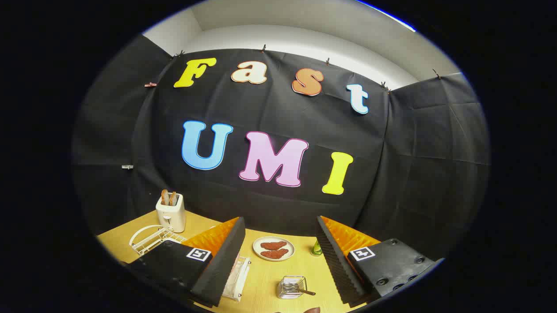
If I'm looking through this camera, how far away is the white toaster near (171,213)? 43.6 centimeters.
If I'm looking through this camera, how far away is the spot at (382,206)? 72.4 centimeters.
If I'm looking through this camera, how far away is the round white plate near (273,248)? 53.4 centimeters.
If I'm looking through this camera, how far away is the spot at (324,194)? 80.7 centimeters.
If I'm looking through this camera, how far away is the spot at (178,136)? 72.4 centimeters.
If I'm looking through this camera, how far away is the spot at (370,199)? 82.4 centimeters.
